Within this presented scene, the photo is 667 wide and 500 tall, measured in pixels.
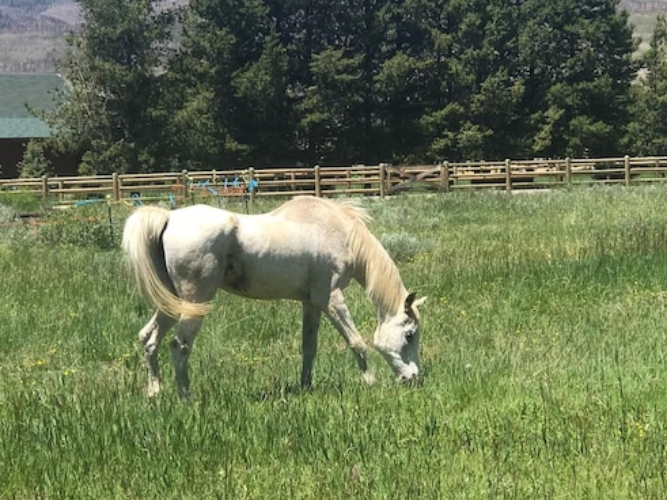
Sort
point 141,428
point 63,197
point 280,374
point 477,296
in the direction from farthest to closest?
1. point 63,197
2. point 477,296
3. point 280,374
4. point 141,428

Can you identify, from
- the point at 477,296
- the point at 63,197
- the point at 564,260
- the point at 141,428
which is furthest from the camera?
the point at 63,197

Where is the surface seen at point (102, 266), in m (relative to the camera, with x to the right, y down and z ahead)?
(-3.72, 0.27, 13.07)

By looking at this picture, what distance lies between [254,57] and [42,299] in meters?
41.0

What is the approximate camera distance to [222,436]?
4961 mm

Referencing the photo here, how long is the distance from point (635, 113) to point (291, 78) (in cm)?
2189

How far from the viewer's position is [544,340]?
25.8 ft

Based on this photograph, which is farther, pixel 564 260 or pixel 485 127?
pixel 485 127

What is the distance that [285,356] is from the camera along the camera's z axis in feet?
25.1

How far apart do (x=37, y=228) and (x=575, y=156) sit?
37524mm

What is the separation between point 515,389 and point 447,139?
43.6 m

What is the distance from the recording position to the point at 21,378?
6694 millimetres

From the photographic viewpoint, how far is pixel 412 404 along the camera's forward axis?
18.9 ft

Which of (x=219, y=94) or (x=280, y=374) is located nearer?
(x=280, y=374)

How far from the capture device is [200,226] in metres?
6.23

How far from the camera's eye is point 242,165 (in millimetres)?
47406

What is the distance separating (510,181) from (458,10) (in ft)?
62.1

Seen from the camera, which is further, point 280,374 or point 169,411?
point 280,374

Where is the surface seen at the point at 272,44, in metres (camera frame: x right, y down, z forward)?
(-3.60, -12.13, 47.69)

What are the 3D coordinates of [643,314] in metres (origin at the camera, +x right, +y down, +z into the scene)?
(3.36, 0.70, 8.77)

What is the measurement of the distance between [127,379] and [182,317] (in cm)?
94

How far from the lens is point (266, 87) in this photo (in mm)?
46618

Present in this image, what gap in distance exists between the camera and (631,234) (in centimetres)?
1430
